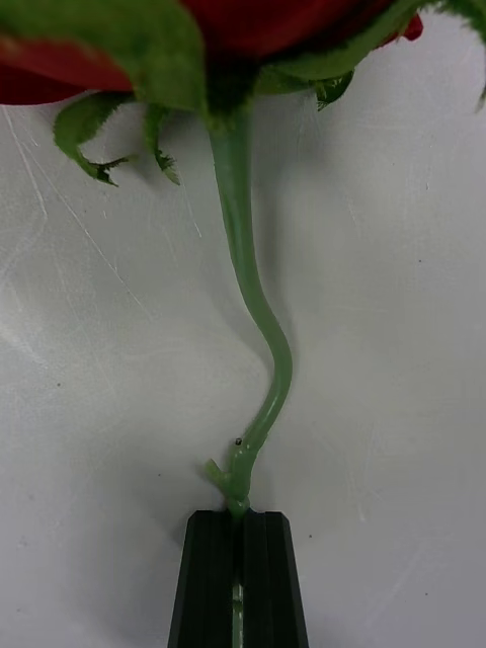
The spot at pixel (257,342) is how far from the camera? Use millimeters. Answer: 95
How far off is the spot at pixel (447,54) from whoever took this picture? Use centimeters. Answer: 9.0
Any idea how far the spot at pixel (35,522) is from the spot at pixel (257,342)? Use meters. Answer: 0.069
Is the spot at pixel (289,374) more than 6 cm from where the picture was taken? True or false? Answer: true
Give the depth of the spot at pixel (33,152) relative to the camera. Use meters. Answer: 0.083
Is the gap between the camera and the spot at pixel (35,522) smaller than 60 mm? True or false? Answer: false
